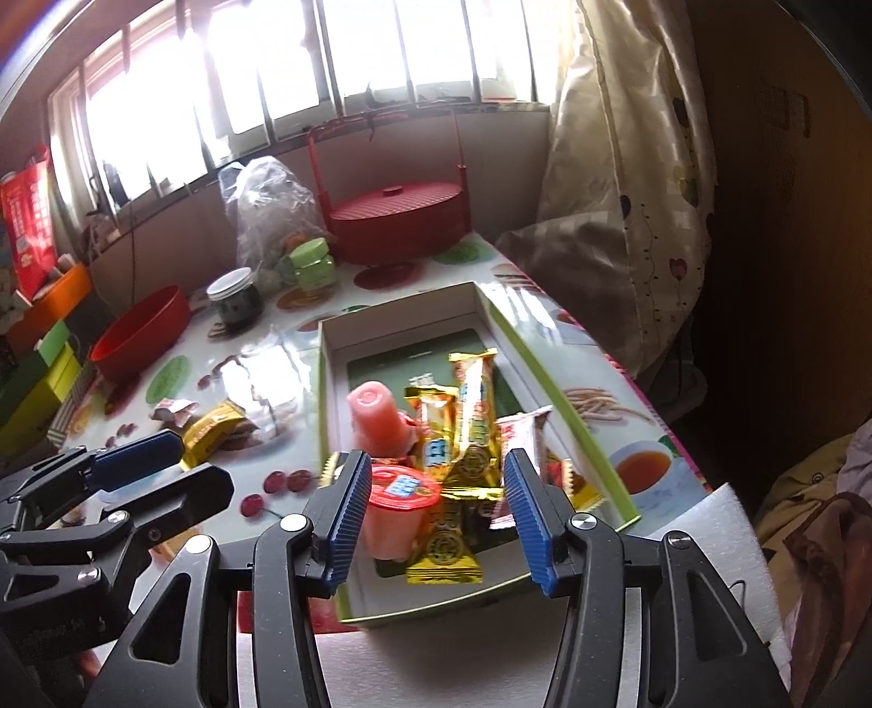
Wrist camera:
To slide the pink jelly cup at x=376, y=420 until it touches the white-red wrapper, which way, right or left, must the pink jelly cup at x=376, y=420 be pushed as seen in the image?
Right
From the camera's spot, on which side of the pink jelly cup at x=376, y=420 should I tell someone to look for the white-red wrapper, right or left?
Right
